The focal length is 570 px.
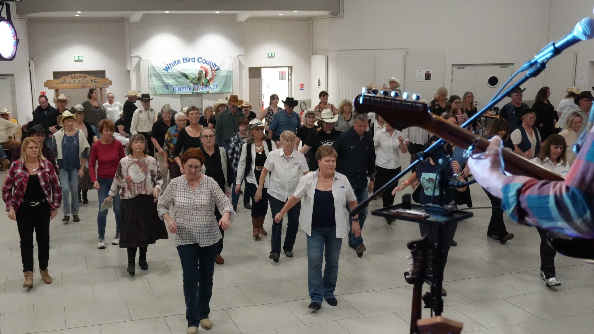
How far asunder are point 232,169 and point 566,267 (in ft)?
13.8

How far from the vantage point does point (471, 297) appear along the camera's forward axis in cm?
575

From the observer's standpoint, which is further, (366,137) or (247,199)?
(247,199)

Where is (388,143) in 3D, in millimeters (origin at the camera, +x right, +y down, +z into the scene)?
(1313, -344, 8219)

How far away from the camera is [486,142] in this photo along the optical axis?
63.3 inches

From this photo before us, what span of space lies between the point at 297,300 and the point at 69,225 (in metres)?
4.28

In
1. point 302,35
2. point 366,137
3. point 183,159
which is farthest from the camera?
point 302,35

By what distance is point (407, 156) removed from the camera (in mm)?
14734

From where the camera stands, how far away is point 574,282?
20.3 feet

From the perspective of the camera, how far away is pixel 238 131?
9.35m

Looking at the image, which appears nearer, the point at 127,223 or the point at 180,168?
the point at 127,223

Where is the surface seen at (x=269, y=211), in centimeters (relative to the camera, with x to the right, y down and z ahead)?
(-45, 72, 934)

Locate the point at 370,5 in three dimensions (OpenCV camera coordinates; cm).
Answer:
(193, -426, 1512)

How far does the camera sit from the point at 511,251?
7230 millimetres

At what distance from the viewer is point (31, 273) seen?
5957 mm

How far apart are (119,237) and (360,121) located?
3.18 m

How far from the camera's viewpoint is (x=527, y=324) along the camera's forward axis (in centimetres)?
516

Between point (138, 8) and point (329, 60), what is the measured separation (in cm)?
536

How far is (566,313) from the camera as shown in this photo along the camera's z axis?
17.7ft

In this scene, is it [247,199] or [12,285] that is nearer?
[12,285]

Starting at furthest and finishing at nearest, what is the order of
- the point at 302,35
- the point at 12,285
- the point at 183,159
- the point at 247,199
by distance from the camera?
the point at 302,35, the point at 247,199, the point at 12,285, the point at 183,159

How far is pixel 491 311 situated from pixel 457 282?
77 cm

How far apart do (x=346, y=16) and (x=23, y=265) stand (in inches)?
443
